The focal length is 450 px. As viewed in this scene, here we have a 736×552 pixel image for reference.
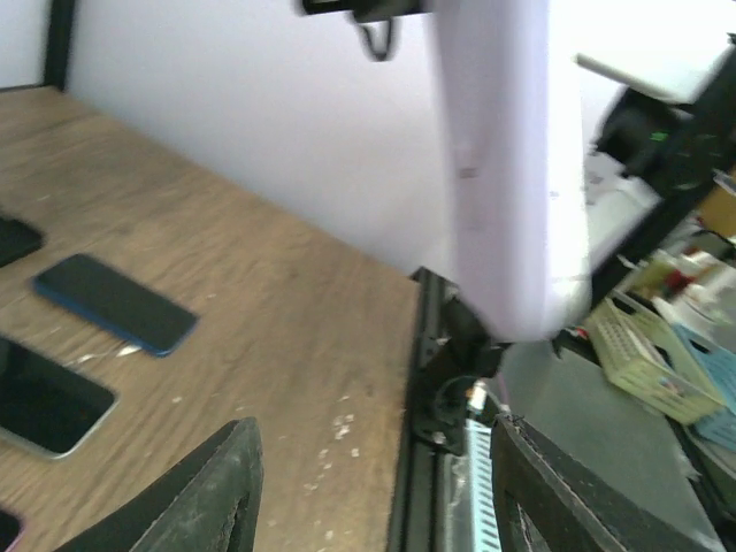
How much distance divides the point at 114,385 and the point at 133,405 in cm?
2.6

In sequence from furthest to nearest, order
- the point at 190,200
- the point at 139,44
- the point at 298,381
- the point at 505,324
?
the point at 139,44
the point at 190,200
the point at 298,381
the point at 505,324

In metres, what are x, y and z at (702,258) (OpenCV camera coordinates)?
(0.948, -0.063, 1.282)

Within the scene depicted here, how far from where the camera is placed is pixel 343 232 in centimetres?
85.0

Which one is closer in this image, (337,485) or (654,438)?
(337,485)

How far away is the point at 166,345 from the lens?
44.4 cm

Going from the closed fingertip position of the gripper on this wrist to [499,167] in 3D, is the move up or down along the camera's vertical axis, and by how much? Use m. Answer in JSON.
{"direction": "up", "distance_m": 0.061}

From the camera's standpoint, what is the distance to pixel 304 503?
1.287ft

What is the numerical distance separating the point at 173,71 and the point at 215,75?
7.6 centimetres

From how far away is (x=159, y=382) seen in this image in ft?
1.37

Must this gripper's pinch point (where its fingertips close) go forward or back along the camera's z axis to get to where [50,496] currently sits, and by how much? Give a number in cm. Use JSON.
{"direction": "forward", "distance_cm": 21.4}

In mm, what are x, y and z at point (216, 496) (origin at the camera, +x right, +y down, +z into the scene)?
(-26, 36, 75)

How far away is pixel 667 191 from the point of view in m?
0.41

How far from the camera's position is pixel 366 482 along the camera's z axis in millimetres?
439

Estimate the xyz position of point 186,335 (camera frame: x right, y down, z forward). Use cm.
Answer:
(-19.5, 5.8, 47.0)

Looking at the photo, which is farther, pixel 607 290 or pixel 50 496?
pixel 607 290

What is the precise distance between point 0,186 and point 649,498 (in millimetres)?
925

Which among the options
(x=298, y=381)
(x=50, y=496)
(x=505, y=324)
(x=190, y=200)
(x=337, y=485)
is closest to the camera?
(x=505, y=324)

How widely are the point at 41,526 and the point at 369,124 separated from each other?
0.66 m

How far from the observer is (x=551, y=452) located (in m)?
0.07

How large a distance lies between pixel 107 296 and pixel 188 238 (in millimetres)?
165

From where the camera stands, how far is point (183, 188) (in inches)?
27.18

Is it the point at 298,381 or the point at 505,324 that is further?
the point at 298,381

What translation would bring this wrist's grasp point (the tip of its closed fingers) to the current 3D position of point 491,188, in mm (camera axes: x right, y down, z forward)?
(29, -57, 16)

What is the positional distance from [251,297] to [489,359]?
0.981 ft

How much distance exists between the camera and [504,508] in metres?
0.09

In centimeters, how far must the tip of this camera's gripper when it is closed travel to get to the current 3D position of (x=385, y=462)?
40.4
